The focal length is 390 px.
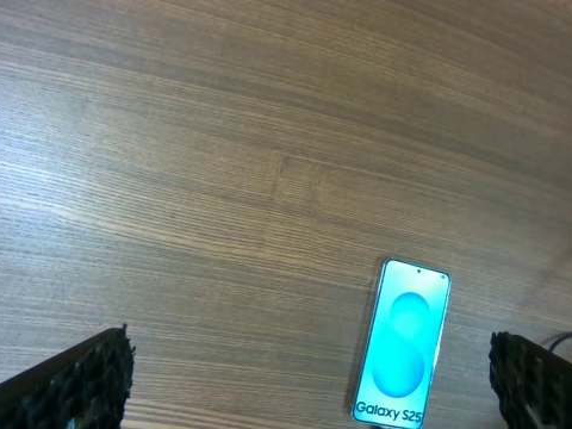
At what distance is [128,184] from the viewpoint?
12.83 inches

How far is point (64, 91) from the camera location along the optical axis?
326 millimetres

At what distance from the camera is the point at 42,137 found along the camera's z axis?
1.046 feet

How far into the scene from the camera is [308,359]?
1.099ft

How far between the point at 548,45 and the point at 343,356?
420mm

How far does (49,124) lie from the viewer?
1.052 feet

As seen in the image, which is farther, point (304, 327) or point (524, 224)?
point (524, 224)

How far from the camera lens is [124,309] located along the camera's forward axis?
1.033 feet

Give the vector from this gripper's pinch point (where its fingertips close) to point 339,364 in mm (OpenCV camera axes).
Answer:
(40, 99, 244)

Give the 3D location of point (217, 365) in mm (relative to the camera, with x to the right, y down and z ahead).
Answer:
(-56, 124, 322)

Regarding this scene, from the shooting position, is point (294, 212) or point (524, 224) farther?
point (524, 224)

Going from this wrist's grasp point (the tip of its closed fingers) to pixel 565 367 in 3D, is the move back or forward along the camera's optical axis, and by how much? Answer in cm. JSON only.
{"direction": "back", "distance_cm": 2.6}

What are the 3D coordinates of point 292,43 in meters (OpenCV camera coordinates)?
(0.007, -0.162, 0.365)

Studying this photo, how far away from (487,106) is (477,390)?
0.29m

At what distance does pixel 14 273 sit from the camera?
12.00 inches

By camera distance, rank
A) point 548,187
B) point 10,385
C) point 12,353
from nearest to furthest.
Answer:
point 10,385
point 12,353
point 548,187

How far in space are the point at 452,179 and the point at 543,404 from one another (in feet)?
1.10

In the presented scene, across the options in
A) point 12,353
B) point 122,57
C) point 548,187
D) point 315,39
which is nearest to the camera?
point 12,353

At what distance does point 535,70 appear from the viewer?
41.5cm

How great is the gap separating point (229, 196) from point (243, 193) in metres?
0.01

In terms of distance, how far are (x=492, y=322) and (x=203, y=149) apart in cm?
32.5

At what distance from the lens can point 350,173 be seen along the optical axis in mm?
361

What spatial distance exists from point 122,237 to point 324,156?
0.19 metres

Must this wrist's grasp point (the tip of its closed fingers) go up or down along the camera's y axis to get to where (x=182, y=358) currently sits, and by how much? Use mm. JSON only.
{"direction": "down", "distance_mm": 82}

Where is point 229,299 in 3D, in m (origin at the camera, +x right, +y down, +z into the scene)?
(-0.047, 0.072, 0.329)

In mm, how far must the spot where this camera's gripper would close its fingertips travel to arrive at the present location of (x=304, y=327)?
251

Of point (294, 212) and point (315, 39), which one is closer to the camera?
point (294, 212)
